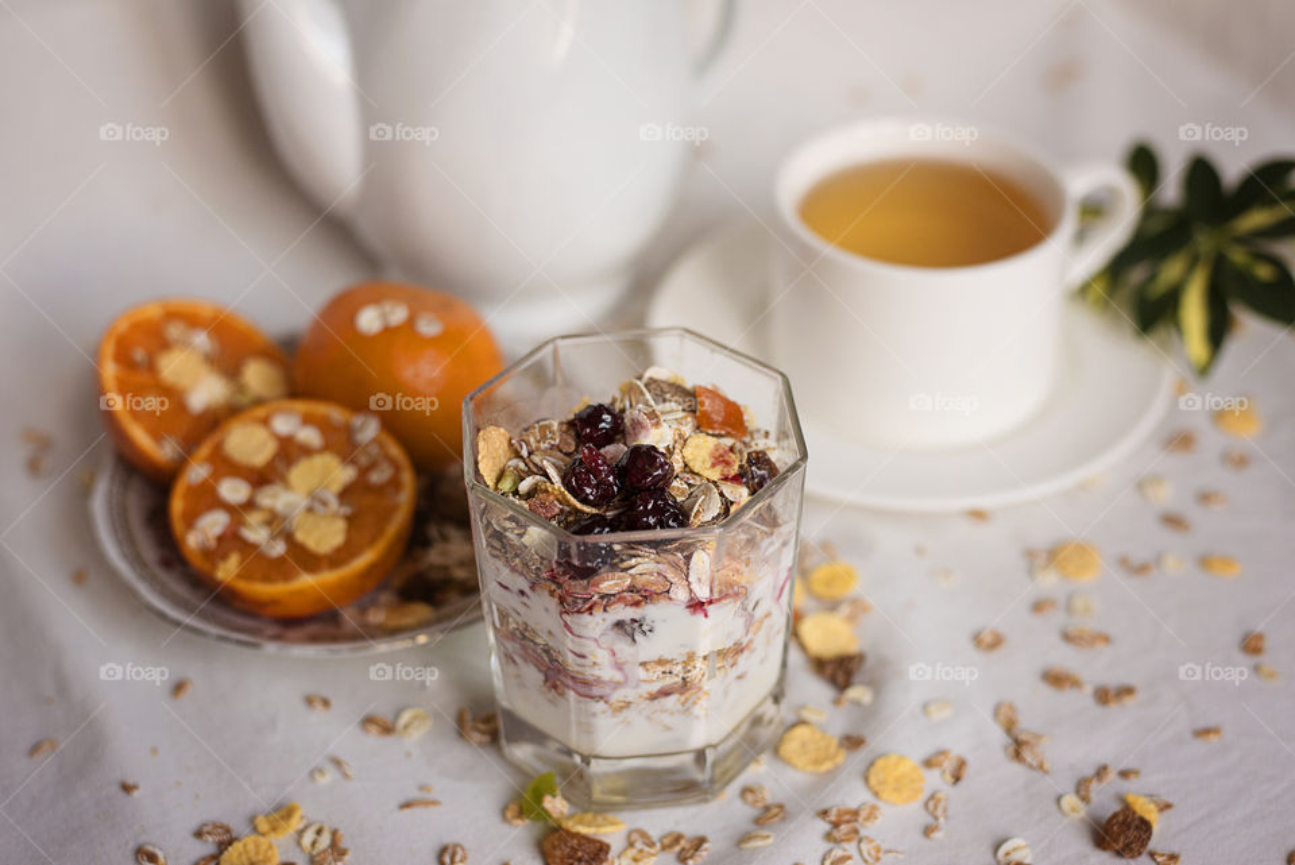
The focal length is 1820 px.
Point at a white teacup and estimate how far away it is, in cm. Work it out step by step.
Pixel: (932, 313)
Opposite edges: (792, 381), (1132, 178)
Size in the image = sqrt((1132 - 792)^2 + (381 - 178)^2) = 396 px
True size: about 10.6 cm
Depth = focal length * true size / size in the image = 1820 * 10.6 / 396 = 48.7 cm
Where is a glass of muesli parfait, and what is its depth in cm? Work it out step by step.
Pixel: (634, 559)
Opposite edges: (630, 332), (642, 802)
Size in the image = sqrt((642 - 630)^2 + (802 - 332)^2) = 470 px
True size: about 10.4 cm
Depth = focal length * true size / size in the image = 1820 * 10.4 / 470 = 40.3 cm
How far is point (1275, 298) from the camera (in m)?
0.512
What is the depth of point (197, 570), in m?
0.449
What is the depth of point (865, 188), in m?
0.519
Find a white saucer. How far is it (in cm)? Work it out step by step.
Pixel: (951, 477)
Opposite edges: (648, 315), (1125, 452)
Size in the image = sqrt((1125 - 648)^2 + (452 - 315)^2) = 496 px
True size: about 13.5 cm
Depth = focal length * true size / size in the image = 1820 * 13.5 / 496 = 49.5 cm
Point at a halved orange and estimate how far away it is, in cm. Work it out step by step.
Pixel: (296, 508)
Opposite edges: (171, 529), (414, 486)
Size in the image = sqrt((414 - 171)^2 + (529 - 486)^2) = 247 px
True size: about 6.2 cm
Depth = focal length * true size / size in the image = 1820 * 6.2 / 247 = 45.7 cm
